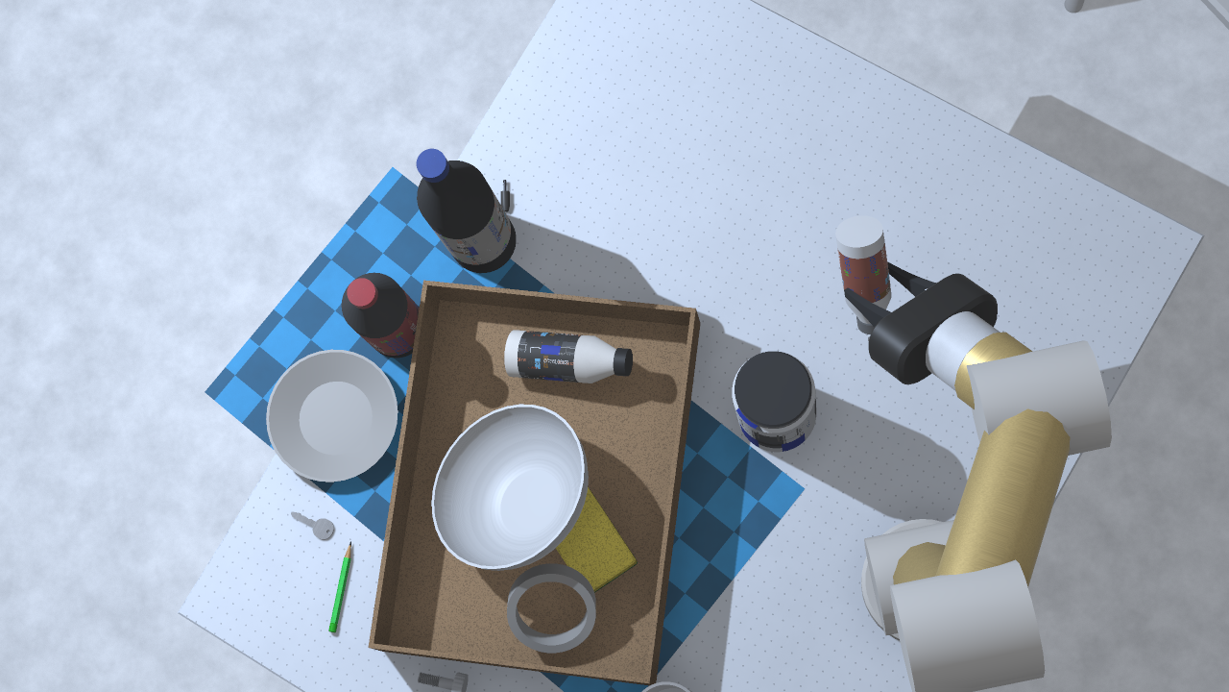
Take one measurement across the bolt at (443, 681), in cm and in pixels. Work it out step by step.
Actual size ~ 5.5 cm
Edges: (418, 681), (467, 681)
Size in the image = 467 - 418 = 49 px
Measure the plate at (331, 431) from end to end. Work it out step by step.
Actual size ~ 14.6 cm
Edges: (331, 350), (331, 481)
Size in the image = 481 - 350 = 131 px
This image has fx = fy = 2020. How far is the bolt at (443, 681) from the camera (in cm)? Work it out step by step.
Depth = focal length * actual size / size in the image = 2020 * 5.5 / 49 = 226.7 cm
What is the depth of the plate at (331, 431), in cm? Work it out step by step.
Depth = focal length * actual size / size in the image = 2020 * 14.6 / 131 = 225.1 cm
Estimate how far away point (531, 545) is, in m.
2.167
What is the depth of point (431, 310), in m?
2.238
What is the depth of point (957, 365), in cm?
188.3
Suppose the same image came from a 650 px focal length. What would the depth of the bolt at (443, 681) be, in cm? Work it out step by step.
Depth = focal length * actual size / size in the image = 650 * 5.5 / 49 = 73.0 cm
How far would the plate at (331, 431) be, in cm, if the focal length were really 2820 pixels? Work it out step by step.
Depth = focal length * actual size / size in the image = 2820 * 14.6 / 131 = 314.3 cm
